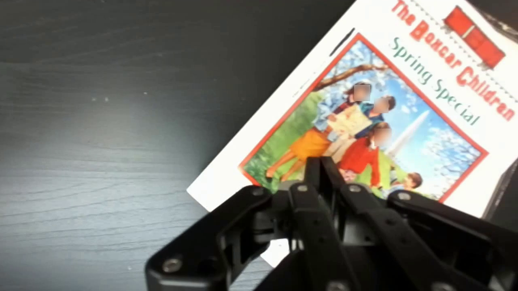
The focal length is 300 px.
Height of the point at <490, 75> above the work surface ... 2.7 cm
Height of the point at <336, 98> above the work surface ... 3.1 cm
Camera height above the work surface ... 20.8 cm
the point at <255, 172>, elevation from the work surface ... 1.9 cm
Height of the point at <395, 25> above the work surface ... 2.5 cm
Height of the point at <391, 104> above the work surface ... 3.3 cm
